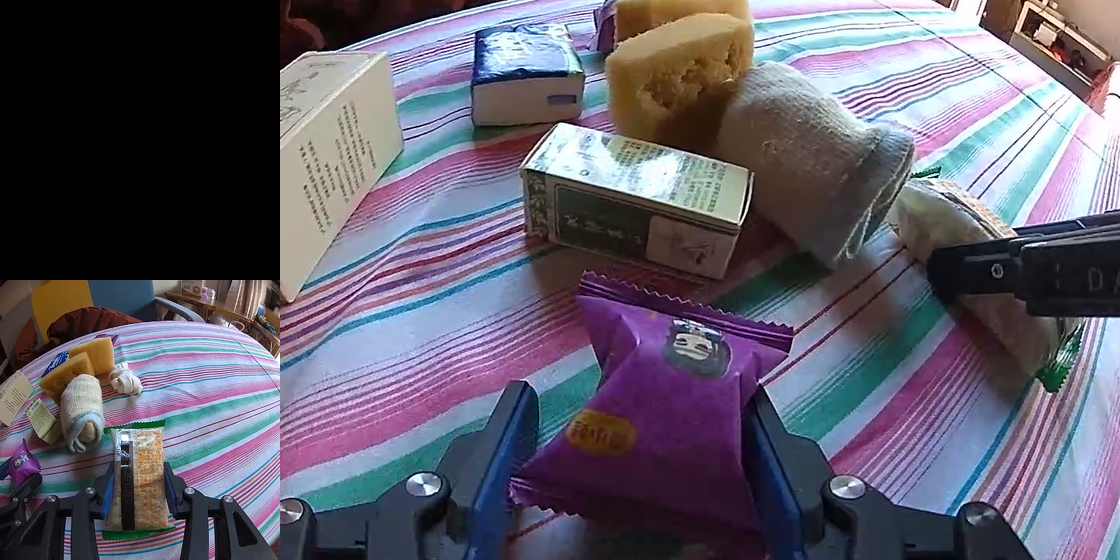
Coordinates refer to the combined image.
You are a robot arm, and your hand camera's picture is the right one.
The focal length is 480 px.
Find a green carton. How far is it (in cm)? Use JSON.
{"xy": [637, 204], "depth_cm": 14.5}
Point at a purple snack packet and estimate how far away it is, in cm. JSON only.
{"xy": [670, 408], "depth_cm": 9.3}
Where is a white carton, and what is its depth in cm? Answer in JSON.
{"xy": [286, 165], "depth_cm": 12.2}
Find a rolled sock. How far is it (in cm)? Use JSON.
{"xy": [808, 158], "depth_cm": 15.1}
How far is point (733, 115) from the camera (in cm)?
16.9
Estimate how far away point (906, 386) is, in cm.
13.4
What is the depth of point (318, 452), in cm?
10.6
